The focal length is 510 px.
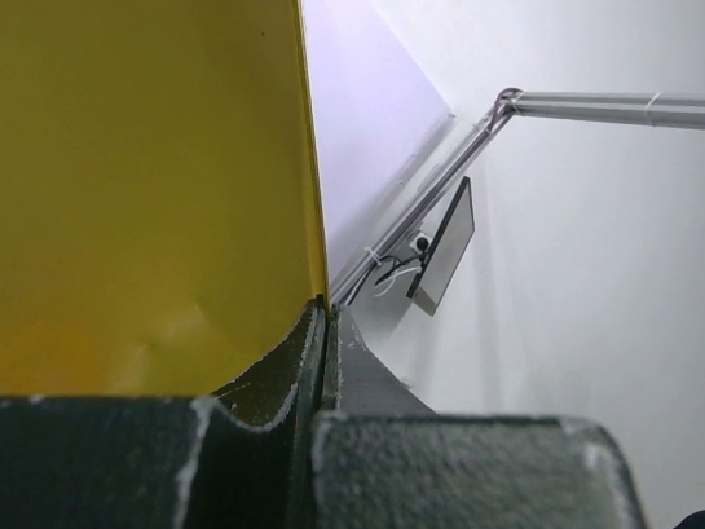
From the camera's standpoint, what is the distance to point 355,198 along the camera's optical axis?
948mm

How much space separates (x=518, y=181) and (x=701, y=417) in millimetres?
1227

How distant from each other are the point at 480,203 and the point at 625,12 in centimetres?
59.4

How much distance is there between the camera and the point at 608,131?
124.4 centimetres

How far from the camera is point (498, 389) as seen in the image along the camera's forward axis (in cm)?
128.4

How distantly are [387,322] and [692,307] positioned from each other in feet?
3.561

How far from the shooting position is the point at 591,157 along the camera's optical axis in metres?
1.239

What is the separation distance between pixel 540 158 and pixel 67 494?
1.254 m

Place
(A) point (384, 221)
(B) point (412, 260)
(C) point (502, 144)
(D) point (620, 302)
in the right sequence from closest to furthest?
1. (B) point (412, 260)
2. (A) point (384, 221)
3. (C) point (502, 144)
4. (D) point (620, 302)

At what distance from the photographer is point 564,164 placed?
1205 millimetres

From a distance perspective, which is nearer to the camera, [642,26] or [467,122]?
[467,122]

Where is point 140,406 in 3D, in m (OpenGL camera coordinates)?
(-0.014, -0.010, -0.035)

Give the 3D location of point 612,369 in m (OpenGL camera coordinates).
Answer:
(0.752, -0.303, -1.464)

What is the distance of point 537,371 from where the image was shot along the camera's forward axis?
4.364ft

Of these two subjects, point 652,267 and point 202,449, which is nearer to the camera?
point 202,449

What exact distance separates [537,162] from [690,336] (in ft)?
2.937

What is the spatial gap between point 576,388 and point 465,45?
969 millimetres

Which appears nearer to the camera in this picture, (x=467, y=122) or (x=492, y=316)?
(x=467, y=122)

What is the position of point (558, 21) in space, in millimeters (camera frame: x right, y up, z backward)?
(456, 539, -1101)

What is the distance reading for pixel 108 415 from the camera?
34 millimetres

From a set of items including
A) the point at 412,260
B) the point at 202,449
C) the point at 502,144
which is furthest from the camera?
the point at 502,144

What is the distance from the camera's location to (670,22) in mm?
1256

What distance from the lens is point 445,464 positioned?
0.103ft
